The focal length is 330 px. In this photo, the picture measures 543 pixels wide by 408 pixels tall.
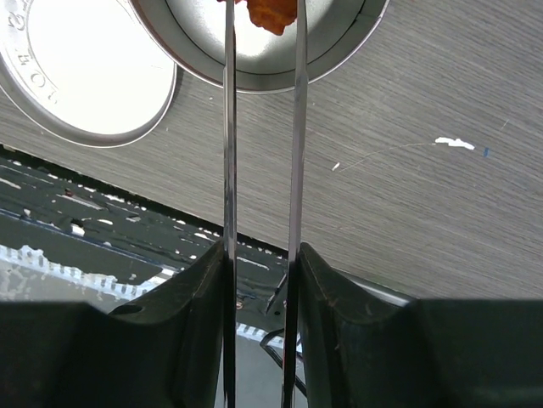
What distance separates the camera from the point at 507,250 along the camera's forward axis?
30.4 centimetres

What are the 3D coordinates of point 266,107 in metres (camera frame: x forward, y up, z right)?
(0.250, 0.075, 0.000)

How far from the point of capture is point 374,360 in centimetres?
4.6

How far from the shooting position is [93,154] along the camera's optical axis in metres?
0.28

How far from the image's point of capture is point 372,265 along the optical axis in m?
0.32

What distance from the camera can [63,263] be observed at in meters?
0.34

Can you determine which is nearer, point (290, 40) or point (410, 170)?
point (290, 40)

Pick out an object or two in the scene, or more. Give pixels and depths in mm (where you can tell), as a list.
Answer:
- round steel tin [280,82]
- flat steel lid [81,68]: 242 mm

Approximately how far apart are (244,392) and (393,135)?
1.223 ft

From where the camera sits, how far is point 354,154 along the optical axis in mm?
265

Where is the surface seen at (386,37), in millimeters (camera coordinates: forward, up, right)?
(220, 113, 80)

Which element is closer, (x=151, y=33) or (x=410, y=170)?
(x=151, y=33)

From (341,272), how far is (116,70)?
26.1 centimetres

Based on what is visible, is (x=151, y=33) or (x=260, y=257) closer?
(x=151, y=33)

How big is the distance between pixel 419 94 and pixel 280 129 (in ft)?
0.34

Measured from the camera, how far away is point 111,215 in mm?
310

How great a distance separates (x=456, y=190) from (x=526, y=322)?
27.6 centimetres

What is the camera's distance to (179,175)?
28.5cm
